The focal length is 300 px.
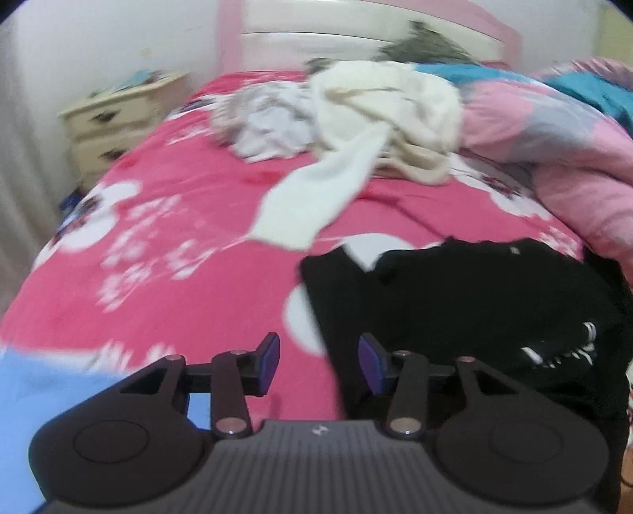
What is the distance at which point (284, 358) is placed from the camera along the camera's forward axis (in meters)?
0.241

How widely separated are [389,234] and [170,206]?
0.307 m

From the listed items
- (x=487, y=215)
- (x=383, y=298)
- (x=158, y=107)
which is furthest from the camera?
(x=158, y=107)

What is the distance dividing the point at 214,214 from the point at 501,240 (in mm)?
416

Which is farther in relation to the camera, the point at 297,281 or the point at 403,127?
the point at 403,127

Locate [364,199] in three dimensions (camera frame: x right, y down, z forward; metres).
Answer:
(0.065, -0.103, 0.431)

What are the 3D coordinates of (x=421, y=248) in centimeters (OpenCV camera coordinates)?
(12.7, -2.5, 35.9)

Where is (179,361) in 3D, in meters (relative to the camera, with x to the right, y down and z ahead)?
(-0.048, 0.032, 0.090)

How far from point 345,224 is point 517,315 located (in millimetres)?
242

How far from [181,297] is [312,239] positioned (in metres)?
0.165

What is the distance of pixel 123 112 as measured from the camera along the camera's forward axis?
0.889m

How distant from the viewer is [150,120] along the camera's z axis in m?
0.942

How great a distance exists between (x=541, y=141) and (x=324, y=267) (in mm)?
496

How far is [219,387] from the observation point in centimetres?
7.6

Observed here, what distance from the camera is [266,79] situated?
0.988 meters

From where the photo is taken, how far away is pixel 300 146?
521mm

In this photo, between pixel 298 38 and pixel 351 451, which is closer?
pixel 351 451

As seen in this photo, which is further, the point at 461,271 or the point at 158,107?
the point at 158,107

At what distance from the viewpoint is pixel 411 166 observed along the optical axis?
0.478 metres

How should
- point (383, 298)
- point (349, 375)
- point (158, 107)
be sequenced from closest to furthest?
point (349, 375)
point (383, 298)
point (158, 107)

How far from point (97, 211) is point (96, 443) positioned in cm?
45.5

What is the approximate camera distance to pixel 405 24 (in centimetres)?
96.8

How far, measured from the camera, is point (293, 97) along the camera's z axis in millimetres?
528
